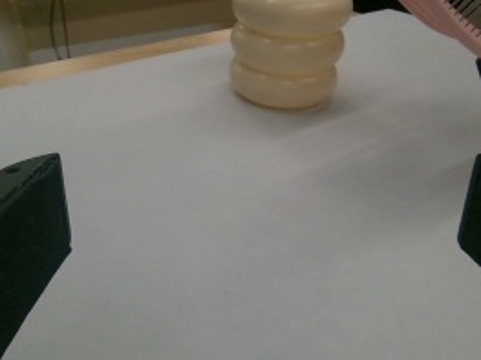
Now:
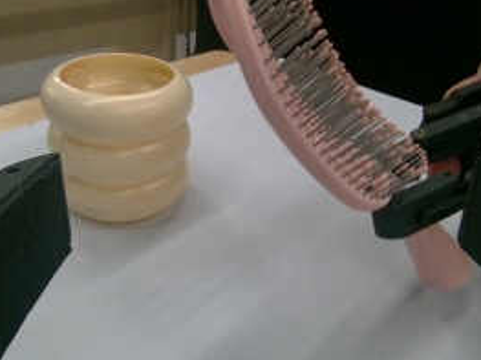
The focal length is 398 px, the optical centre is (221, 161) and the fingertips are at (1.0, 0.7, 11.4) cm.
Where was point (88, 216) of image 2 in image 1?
[256, 101]
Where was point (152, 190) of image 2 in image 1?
[308, 84]
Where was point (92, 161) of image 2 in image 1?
[267, 52]
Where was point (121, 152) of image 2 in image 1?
[291, 45]
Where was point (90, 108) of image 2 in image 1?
[273, 4]
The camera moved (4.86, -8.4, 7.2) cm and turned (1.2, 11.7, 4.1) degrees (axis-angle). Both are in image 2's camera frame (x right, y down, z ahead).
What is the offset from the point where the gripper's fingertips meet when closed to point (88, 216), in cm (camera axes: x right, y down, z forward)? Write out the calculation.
Match in image 1: (256, 101)
Lens distortion: small
Without the rotation = (256, 101) rotated by (-1.2, -11.7, -4.1) degrees = (170, 110)
Disparity in y = 110 - 216 = -106 px
Pixels from centre = 110 - 161 = -51 px
Depth = (focal length × move down - pixels from centre × move ahead) / disparity = (398 × (-8.4) - (-51) × 7.2) / (-106) = (-3343.2 - (-367.2)) / (-106) = -2976 / (-106) = 28.1 cm
Right of the camera = (x - centre x) × depth / focal length = (88 - 221) × 28.1 / 398 = -9.4 cm
Down from the camera = (y - centre y) × depth / focal length = (216 - 161) × 28.1 / 398 = 3.9 cm
Offset = (right, down, depth) - fingertips = (-9.4, 3.9, 28.1) - (1.0, 0.7, 11.4) = (-10.4, 3.2, 16.7) cm
Between the fingers? no
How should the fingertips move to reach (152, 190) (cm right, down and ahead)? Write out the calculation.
Match in image 1: (308, 84)
Lens distortion: small
Without the rotation = (308, 84) rotated by (-1.2, -11.7, -4.1) degrees = (220, 91)
Disparity in y = 91 - 190 = -99 px
Pixels from centre = 91 - 161 = -70 px
Depth = (focal length × move down - pixels from centre × move ahead) / disparity = (398 × (-8.4) - (-70) × 7.2) / (-99) = (-3343.2 - (-504)) / (-99) = -2839.2 / (-99) = 28.7 cm
Right of the camera = (x - centre x) × depth / focal length = (152 - 221) × 28.7 / 398 = -5.0 cm
Down from the camera = (y - centre y) × depth / focal length = (190 - 161) × 28.7 / 398 = 2.1 cm
Offset = (right, down, depth) - fingertips = (-5.0, 2.1, 28.7) - (1.0, 0.7, 11.4) = (-6.0, 1.4, 17.3) cm
Between the fingers? no
